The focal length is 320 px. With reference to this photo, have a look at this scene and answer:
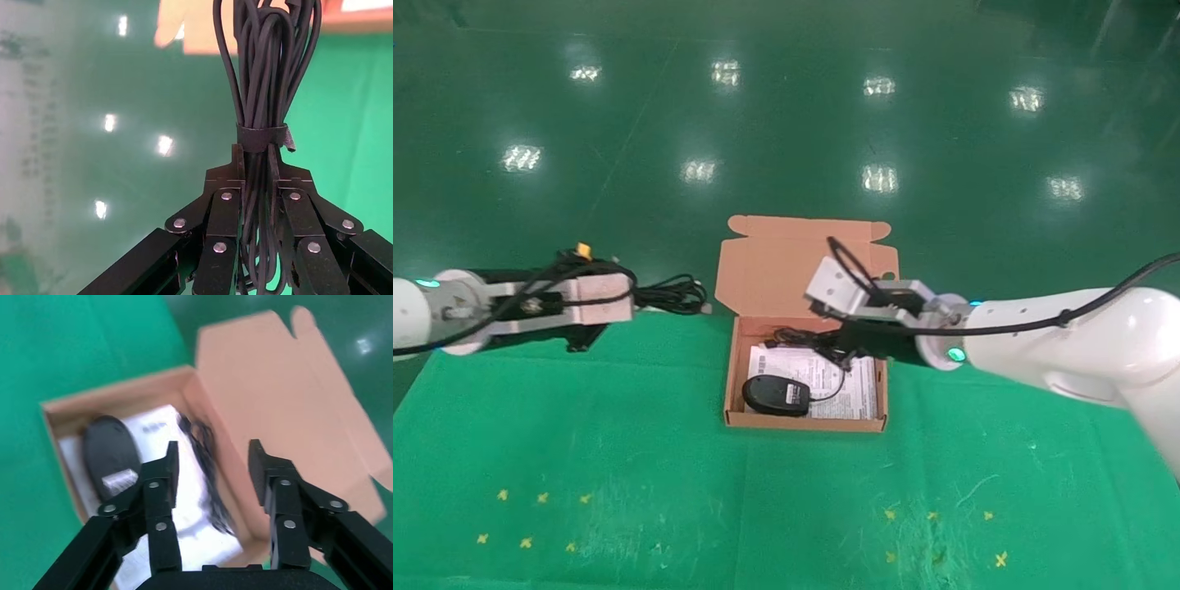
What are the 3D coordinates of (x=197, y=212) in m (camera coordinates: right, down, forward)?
(0.001, 0.023, 0.116)

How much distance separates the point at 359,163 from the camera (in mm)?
322

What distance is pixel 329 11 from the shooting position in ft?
1.06

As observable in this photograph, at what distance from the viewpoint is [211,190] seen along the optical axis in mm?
130

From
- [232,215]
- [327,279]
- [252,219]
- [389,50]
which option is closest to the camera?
[327,279]

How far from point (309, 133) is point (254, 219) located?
23.5 centimetres

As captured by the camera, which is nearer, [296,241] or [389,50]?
[296,241]

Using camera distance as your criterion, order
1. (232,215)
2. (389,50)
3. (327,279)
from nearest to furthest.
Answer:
1. (327,279)
2. (232,215)
3. (389,50)

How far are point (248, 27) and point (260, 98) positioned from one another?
3.1 centimetres

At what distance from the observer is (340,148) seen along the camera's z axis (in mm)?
337

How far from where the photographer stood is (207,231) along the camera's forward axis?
0.336 ft

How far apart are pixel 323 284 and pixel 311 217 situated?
30mm

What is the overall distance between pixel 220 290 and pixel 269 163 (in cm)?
7.5

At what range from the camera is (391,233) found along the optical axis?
0.30 meters

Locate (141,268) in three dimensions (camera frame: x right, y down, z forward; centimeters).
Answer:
(-1.5, 3.3, 9.1)

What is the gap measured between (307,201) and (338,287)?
0.137ft

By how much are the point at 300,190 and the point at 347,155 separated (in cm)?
24.2

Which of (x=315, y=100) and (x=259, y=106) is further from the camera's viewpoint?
(x=315, y=100)

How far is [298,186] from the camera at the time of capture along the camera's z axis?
0.420 feet

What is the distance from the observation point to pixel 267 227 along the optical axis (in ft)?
0.51

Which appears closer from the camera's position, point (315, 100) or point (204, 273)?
point (204, 273)

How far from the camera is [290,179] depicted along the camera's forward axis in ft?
0.44

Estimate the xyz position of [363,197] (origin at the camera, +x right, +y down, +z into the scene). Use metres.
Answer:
(0.177, 0.053, 0.322)
